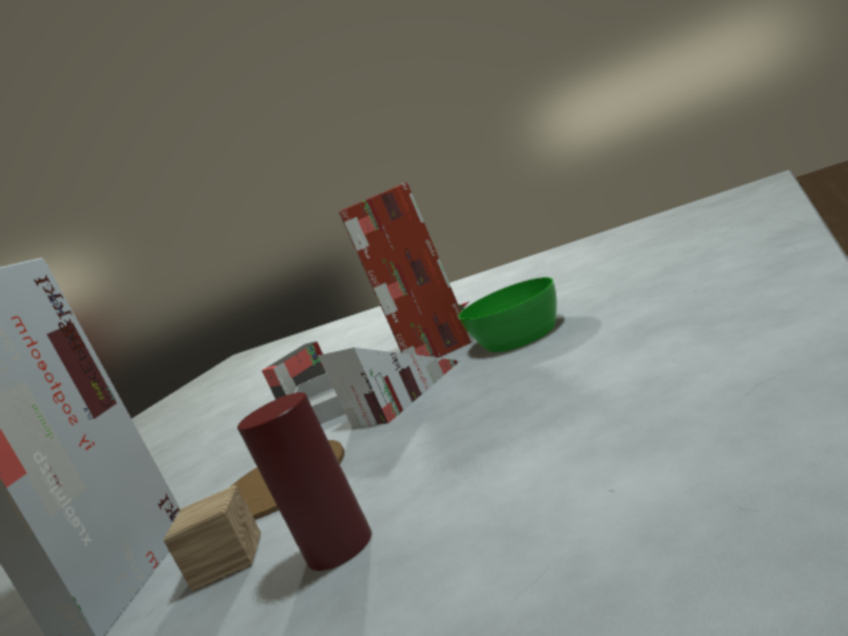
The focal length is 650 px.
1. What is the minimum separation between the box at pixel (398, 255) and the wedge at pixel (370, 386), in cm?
1
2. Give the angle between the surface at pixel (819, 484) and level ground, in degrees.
0
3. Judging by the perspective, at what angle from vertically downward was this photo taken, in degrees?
79
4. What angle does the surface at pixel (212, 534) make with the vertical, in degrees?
0
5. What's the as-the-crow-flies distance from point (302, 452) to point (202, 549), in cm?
10
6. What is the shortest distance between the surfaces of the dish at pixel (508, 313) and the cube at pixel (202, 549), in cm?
24
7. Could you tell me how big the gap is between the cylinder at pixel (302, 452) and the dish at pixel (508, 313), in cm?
23
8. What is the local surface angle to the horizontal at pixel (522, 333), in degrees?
67
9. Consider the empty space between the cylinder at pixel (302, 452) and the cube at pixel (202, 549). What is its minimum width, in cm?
4
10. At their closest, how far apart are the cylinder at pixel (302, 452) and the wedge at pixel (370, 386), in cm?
14
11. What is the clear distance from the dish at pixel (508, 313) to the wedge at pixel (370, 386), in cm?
2
